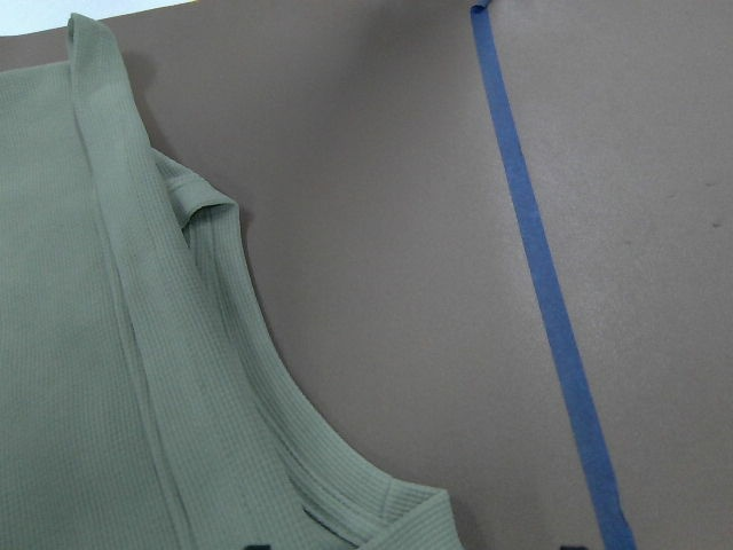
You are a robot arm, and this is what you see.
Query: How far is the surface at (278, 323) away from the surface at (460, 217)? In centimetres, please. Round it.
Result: roughly 9cm
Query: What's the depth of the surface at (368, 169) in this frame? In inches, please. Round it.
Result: roughly 10in
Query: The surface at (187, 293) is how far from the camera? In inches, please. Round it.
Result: roughly 9in
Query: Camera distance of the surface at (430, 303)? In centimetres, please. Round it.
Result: roughly 22cm
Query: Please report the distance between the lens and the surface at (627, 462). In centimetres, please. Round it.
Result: roughly 18cm
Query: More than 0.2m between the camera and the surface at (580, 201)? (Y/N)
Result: Y
